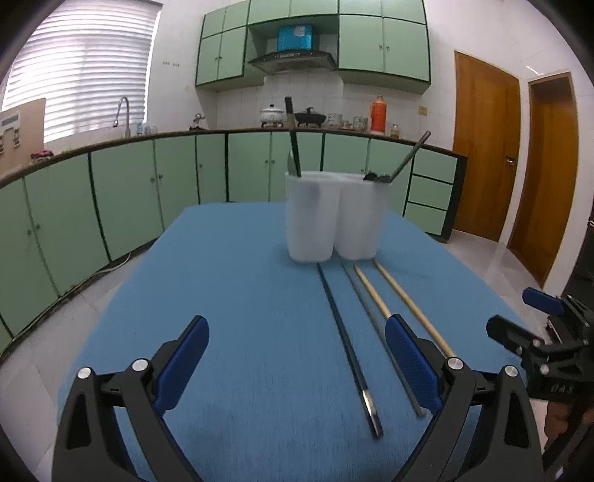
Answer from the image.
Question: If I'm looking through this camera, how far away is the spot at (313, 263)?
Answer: It's about 0.327 m away.

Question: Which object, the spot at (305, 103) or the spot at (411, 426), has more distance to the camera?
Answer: The spot at (305, 103) is more distant.

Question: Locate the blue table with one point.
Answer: (222, 296)

